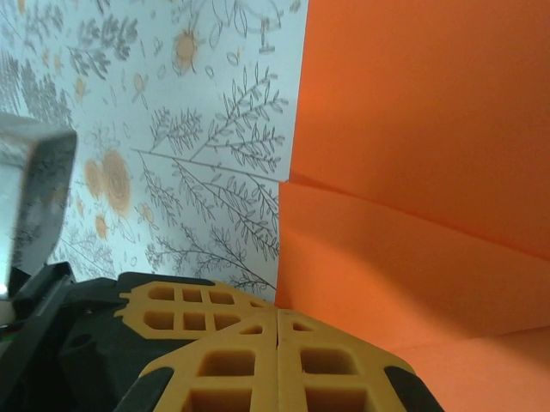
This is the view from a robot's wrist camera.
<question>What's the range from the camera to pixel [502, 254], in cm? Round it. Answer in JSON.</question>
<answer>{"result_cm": 8}</answer>
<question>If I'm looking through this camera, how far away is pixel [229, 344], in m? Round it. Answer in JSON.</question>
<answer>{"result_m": 0.07}</answer>
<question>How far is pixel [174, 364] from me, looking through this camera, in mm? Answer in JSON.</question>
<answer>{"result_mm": 65}</answer>
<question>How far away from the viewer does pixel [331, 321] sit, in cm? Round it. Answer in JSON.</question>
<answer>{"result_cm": 13}</answer>
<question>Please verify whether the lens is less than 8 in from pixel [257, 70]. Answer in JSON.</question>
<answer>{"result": true}</answer>
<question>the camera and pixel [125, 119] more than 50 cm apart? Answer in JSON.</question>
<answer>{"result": false}</answer>
